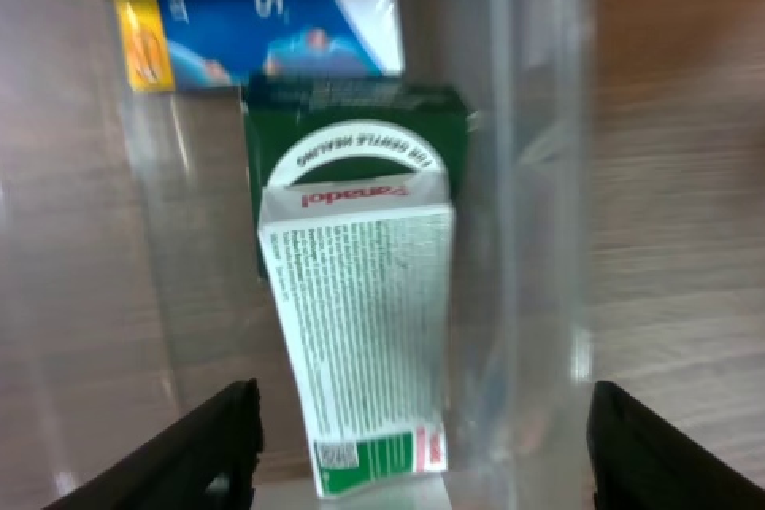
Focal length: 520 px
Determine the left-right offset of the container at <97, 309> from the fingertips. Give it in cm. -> 12.1 left
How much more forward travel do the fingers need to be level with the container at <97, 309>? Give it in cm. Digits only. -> 8.4
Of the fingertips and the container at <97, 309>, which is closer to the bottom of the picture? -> the fingertips
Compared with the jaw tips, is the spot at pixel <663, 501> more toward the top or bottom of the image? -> bottom
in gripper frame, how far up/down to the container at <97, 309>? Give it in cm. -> 3.8 down
